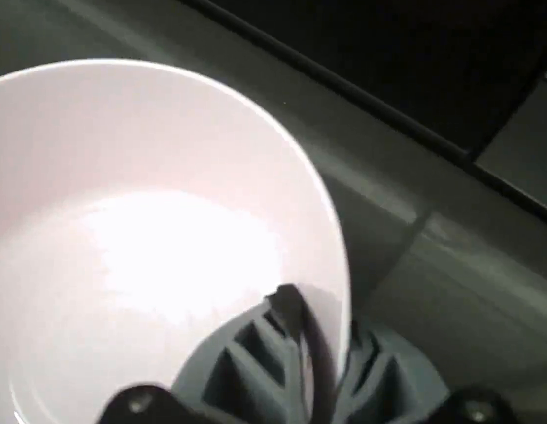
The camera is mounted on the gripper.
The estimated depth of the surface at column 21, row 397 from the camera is 13cm.
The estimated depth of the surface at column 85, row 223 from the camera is 14cm.
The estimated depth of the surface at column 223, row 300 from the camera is 13cm.
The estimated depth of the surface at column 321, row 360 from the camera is 10cm.
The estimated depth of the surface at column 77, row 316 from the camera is 14cm.
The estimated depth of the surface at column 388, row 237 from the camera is 15cm.
